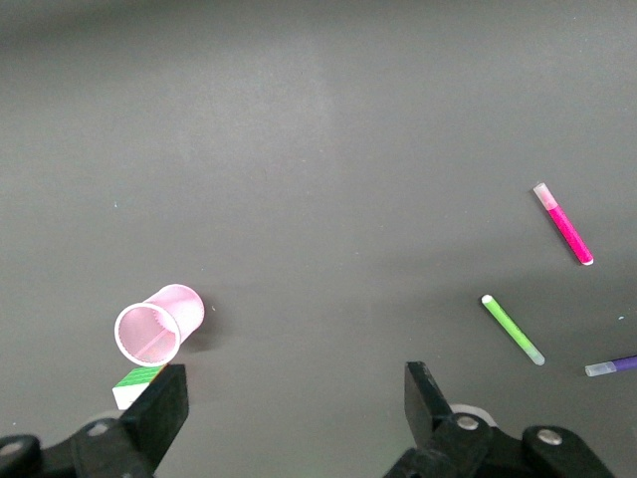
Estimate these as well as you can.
Along the camera's viewing axis, pixel x=484, y=281 is 0.545 m out.
The estimated depth of pixel x=116, y=233 from the camera is 0.575 m.
The distance of pixel x=484, y=281 from pixel x=382, y=402 is about 0.242 m.
The estimated depth of pixel x=216, y=224 from the camera is 0.561 m.
The image puts pixel x=382, y=402 at a depth of 0.595 m.
The estimated depth of pixel x=49, y=204 from the camera is 0.575 m.
Pixel x=607, y=439 appears at a camera distance of 0.574 m.
